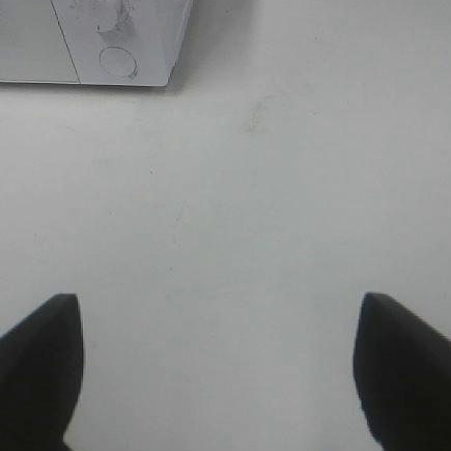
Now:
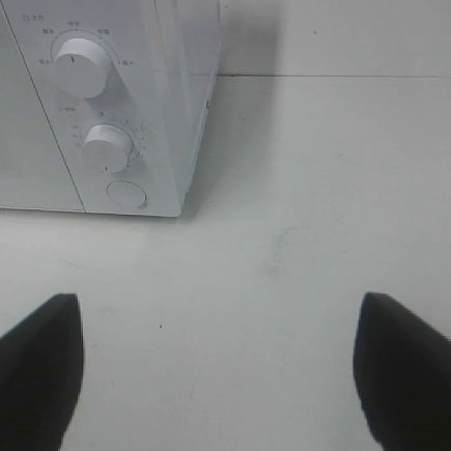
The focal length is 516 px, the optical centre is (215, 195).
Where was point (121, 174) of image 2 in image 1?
[112, 40]
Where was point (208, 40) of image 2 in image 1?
out of view
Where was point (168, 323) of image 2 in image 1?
[158, 170]
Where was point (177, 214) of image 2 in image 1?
[165, 82]
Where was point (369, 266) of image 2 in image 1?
[338, 123]
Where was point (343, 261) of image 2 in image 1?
[315, 120]
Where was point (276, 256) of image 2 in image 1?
[255, 117]
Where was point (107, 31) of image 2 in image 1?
out of view
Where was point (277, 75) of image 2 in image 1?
out of view
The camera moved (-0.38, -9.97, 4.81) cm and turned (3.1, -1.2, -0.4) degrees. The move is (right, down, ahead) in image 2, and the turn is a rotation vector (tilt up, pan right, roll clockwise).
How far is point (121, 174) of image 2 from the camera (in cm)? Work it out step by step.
Match in image 1: (112, 40)
Lens distortion: small
Without the rotation = (112, 40) rotated by (-3.1, 1.2, 0.4) degrees = (126, 70)
Disparity in y = 70 - 174 = -104 px
Pixels from centre = 70 - 195 = -125 px
Depth = (focal length × move down - pixels from centre × move ahead) / disparity = (516 × (-9.97) - (-125) × 4.81) / (-104) = (-5144.52 - (-601.25)) / (-104) = -4543.27 / (-104) = 43.7 cm
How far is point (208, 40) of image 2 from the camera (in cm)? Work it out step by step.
Match in image 1: out of view, so can't triangulate
Depth ≈ 56.0 cm
